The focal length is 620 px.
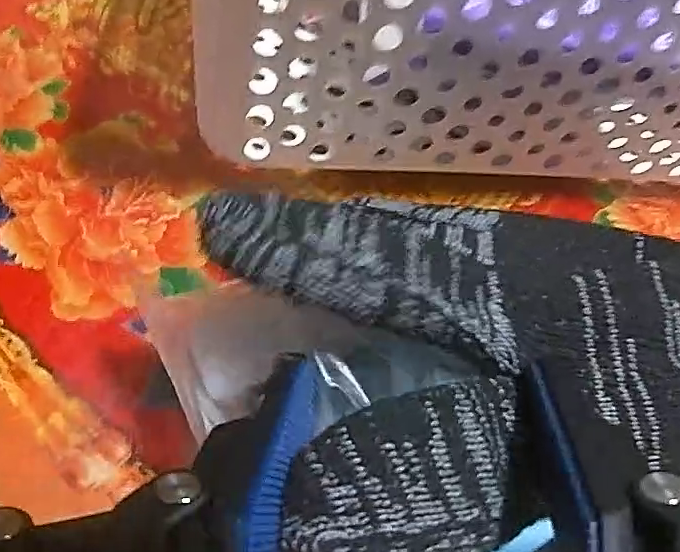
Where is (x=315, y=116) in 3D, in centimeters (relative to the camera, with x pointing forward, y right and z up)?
(20.0, -0.9, 5.3)

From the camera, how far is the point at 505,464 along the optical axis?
108 mm

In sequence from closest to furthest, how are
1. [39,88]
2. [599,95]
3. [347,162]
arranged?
[599,95], [347,162], [39,88]

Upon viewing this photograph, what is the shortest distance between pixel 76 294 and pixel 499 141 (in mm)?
159

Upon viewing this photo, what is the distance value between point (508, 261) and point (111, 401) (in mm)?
120

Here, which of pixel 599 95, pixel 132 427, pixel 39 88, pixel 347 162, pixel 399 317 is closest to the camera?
pixel 399 317

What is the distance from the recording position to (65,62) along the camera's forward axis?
0.260 m

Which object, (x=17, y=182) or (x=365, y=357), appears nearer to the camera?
(x=365, y=357)

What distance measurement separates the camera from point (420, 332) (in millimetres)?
130

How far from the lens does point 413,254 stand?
140mm

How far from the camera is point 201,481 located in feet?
0.281

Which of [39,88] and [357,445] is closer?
[357,445]

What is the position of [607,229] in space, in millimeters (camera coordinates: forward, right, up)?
(164, 76, 12)

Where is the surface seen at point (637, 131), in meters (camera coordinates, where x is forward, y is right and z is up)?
(0.216, 0.116, 0.055)

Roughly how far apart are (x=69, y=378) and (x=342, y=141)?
0.121 m

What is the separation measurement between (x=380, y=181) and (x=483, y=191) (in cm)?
4.4

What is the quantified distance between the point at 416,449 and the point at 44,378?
0.122m

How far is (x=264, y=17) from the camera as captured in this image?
6.47 inches

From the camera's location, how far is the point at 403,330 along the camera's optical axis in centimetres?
13.1

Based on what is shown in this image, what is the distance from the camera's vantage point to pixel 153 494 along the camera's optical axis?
81 millimetres

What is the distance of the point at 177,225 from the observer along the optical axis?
0.706ft

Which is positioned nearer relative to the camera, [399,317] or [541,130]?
[399,317]

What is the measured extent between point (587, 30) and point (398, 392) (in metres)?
0.129
